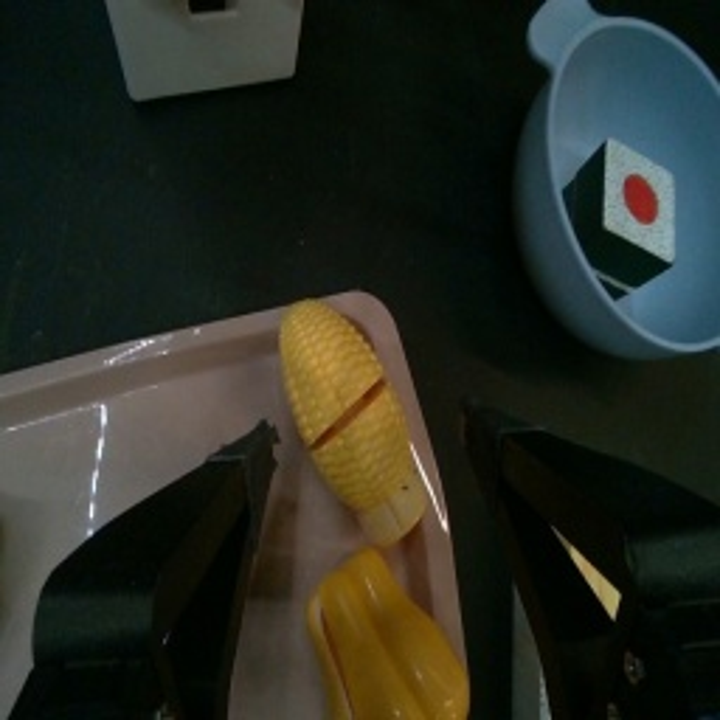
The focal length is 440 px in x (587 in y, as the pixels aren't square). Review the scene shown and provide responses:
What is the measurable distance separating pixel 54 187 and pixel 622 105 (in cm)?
29.8

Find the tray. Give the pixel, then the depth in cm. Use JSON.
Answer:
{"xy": [127, 465], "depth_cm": 17.9}

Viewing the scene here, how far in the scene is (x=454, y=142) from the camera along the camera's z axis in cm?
25.0

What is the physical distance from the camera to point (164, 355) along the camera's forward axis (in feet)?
0.59

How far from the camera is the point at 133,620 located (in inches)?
2.70

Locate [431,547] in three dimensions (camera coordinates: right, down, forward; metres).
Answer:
(0.030, 0.058, 0.186)

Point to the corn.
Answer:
[350,417]

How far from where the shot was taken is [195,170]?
0.699 ft

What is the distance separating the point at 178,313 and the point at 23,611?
0.340 ft

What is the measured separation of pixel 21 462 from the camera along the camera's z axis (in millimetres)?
169

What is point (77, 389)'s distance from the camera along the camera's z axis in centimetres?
17.2

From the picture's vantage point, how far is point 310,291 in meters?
0.22

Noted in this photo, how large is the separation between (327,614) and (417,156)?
0.591ft

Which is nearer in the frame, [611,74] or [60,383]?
[60,383]

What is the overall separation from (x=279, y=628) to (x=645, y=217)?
0.22 m

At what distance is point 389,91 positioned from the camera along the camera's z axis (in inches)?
9.62

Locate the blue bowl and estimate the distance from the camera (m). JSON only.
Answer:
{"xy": [572, 254], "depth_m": 0.194}

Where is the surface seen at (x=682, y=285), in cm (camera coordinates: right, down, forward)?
(17.5, -3.2, 23.9)

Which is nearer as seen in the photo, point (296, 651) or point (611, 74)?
point (296, 651)
